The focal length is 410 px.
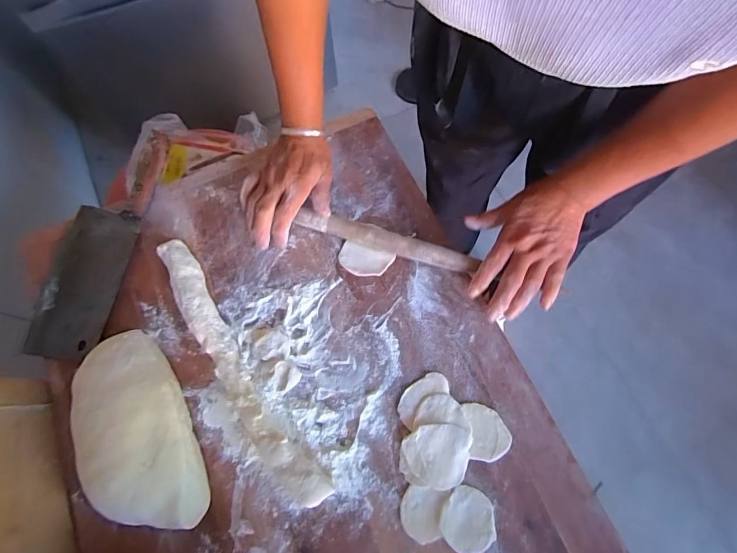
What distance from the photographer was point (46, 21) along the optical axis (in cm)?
81.1

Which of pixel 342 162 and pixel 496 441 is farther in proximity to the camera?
pixel 342 162

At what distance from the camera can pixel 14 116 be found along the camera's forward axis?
1.04m

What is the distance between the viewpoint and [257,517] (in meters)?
0.41

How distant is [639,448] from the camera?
38.31 inches

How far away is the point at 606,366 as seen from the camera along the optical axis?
1032 millimetres

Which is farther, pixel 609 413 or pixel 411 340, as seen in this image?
pixel 609 413

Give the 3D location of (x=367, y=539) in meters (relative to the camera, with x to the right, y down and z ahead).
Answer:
(0.000, 0.258, 0.398)

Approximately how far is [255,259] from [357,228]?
0.13 metres

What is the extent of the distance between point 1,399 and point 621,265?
1.25m

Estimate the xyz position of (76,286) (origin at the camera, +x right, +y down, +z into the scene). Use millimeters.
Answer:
(-350, 12, 498)

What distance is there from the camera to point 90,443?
0.40 m

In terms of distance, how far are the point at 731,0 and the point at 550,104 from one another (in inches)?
9.96

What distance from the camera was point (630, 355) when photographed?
41.05 inches

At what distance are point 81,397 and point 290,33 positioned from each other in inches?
16.51

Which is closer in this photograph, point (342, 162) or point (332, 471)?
point (332, 471)

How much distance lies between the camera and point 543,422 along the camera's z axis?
426 millimetres

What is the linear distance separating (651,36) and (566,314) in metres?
0.99

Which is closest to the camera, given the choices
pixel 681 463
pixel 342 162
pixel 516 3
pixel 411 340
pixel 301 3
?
pixel 516 3

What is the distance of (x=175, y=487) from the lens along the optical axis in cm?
38.7

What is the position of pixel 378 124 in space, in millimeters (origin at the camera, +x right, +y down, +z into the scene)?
(13, -209, 565)

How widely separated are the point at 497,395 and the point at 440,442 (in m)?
0.08

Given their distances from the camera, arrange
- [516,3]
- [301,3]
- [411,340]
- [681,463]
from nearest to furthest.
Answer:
[516,3]
[301,3]
[411,340]
[681,463]
